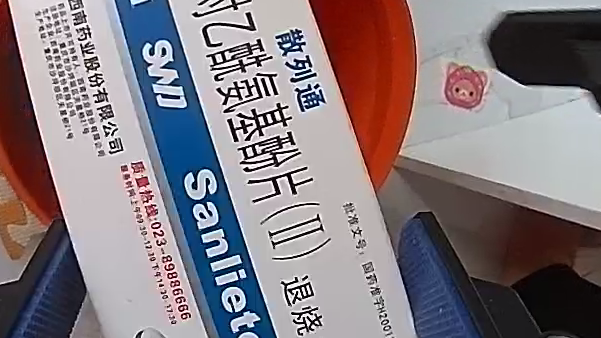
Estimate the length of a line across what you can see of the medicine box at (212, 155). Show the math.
True span ≈ 5.1 cm
Opposite edges: (60, 207), (347, 111)
Span in the image = √((347 - 60)² + (207 - 111)²) = 303 px
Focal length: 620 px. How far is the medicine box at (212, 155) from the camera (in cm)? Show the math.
Depth = focal length × true span / span in the image = 620 × 5.1 / 303 = 10.4 cm
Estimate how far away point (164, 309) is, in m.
0.10
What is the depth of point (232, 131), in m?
0.10
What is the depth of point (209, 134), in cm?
10.1
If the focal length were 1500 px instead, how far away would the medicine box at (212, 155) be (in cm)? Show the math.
Depth = focal length × true span / span in the image = 1500 × 5.1 / 303 = 25.2 cm
